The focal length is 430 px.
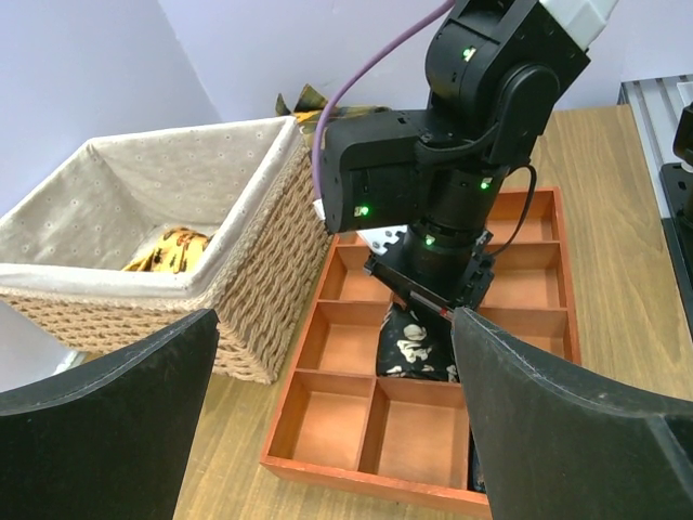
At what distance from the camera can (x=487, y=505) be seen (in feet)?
1.011

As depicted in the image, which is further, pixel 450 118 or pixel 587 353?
pixel 587 353

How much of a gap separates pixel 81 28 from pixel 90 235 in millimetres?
305

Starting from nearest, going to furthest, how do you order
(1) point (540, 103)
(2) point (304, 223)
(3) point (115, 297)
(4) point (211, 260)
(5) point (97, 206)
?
(1) point (540, 103) → (4) point (211, 260) → (3) point (115, 297) → (2) point (304, 223) → (5) point (97, 206)

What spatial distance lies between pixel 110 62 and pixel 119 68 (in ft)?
0.053

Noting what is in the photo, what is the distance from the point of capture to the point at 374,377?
0.394 m

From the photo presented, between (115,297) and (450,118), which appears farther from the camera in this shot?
(115,297)

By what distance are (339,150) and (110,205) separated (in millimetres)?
532

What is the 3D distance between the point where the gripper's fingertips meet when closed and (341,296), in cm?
37.6

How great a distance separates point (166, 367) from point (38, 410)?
0.142 feet

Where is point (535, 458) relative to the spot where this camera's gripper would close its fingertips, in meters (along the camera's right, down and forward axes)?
(0.043, 0.020, -0.066)

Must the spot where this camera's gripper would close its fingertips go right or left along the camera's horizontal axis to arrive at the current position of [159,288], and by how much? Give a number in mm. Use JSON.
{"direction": "left", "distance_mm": 154}

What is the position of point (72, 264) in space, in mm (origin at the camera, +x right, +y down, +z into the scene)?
(-391, 0, 592)

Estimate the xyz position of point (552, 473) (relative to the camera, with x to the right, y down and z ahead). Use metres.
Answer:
(0.037, 0.037, 0.075)

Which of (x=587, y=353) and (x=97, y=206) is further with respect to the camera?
(x=97, y=206)

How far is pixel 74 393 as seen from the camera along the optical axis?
7.7 cm

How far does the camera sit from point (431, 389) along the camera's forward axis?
38.1cm

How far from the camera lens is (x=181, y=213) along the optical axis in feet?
2.213

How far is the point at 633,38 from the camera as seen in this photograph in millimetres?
602

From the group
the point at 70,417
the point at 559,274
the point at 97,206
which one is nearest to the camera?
the point at 70,417

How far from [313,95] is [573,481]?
0.774 meters

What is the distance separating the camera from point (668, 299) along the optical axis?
413 mm

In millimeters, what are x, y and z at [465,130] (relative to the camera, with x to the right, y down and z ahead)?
(72, -83, 262)

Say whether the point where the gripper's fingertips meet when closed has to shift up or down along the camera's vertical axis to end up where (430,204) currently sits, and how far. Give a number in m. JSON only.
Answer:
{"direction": "up", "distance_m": 0.061}

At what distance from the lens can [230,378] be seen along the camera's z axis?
1.606 ft

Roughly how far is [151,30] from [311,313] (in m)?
0.612

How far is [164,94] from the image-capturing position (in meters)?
0.763
